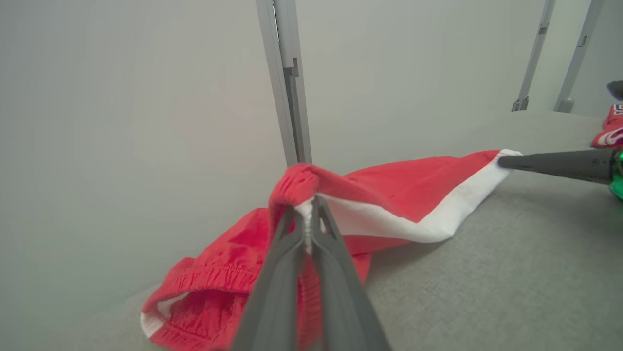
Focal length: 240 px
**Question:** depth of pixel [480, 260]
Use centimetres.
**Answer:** Approximately 19.3 cm.

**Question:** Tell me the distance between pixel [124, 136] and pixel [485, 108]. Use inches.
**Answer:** Approximately 37.5 in.

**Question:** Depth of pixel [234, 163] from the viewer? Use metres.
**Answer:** Approximately 0.434 m.

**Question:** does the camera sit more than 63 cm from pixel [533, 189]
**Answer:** Nope.

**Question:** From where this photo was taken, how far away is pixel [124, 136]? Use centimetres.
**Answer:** Approximately 33.0 cm.

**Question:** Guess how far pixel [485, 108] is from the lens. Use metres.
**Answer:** Approximately 0.777 m.

